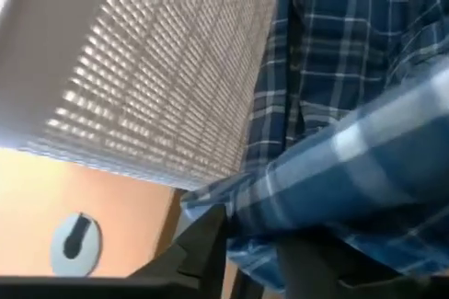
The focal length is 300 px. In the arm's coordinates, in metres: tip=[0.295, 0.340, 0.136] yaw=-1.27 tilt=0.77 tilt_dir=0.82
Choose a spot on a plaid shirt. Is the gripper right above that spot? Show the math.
Plaid shirt: at (299, 199)
Spot straight below the gripper: (254, 220)
Offset right in the picture ≈ 0.022 m
Offset up in the picture ≈ 0.001 m
Picture right, in the arm's axes = (cos(yaw), sin(yaw)) = (cos(-1.27), sin(-1.27)) = (0.296, -0.955)
Picture up, in the arm's axes = (-sin(yaw), cos(yaw)) = (0.955, 0.296)
Move = offset right × picture right + offset up × picture up = 0.022 × (0.296, -0.955) + 0.001 × (0.955, 0.296) = (0.007, -0.021) m
Goal = tip + move = (0.295, 0.340) + (0.007, -0.021) = (0.302, 0.319) m
Distance to move = √(0.007² + (-0.021)²) = 0.022 m
Lined up (within 0.02 m)? 0.022 ≥ 0.02, so no
